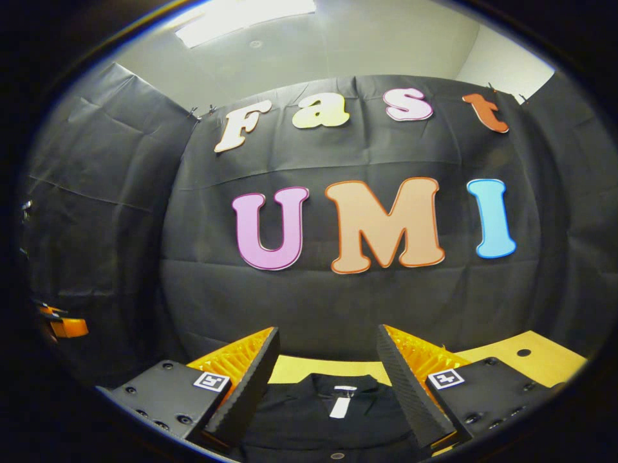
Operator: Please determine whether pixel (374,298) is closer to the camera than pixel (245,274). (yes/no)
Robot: yes
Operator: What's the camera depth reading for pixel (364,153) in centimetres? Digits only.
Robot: 63.8
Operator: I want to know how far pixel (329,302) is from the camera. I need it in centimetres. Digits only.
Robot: 59.9
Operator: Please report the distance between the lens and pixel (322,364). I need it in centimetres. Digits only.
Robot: 54.1
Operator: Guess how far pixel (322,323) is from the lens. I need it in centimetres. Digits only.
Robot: 59.6
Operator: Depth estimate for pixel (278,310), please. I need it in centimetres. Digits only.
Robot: 63.9
